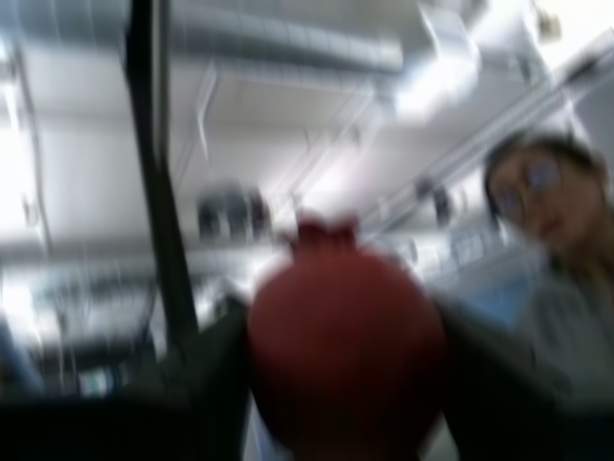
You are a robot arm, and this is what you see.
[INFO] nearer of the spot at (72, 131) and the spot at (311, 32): spot at (311, 32)
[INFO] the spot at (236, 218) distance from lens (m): 4.00
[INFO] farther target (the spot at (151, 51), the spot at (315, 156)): spot at (315, 156)
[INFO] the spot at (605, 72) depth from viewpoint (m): 2.31
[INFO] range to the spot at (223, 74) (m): 2.58
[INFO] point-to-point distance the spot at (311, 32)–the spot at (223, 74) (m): 0.78
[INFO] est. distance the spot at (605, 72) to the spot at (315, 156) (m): 2.10
